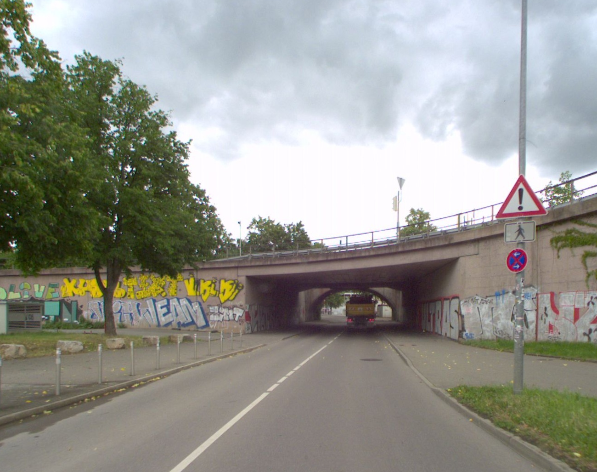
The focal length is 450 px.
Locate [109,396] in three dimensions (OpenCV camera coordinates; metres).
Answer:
(-3.96, 3.33, 9.02)

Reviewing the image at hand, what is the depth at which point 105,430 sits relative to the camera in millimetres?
6017

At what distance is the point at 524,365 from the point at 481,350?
4.82m

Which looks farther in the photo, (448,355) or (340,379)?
(448,355)

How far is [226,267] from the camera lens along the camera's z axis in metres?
35.3

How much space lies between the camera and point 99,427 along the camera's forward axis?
6278mm

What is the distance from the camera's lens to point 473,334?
2181 cm

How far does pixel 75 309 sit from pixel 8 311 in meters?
17.0

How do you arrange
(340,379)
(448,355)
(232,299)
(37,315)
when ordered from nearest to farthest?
(340,379) → (448,355) → (37,315) → (232,299)

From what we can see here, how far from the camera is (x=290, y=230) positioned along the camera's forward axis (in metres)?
64.7

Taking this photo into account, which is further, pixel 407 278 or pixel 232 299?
pixel 407 278

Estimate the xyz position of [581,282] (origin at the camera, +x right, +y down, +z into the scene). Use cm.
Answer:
(1105, 182, 1703)

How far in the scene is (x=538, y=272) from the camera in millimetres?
18996

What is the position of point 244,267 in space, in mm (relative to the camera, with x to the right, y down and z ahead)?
(-4179, 2493, 34595)

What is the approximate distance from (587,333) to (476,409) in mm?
13030

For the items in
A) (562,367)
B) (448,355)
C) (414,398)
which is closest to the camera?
(414,398)

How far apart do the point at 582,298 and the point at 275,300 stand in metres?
31.5

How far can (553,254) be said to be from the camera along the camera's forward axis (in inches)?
727

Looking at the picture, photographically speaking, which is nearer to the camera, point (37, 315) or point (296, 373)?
point (296, 373)

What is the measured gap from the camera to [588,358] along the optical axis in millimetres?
12720

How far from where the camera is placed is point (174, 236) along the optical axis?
23.3 metres

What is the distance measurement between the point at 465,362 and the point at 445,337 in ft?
46.2

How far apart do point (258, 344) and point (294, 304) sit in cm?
3359
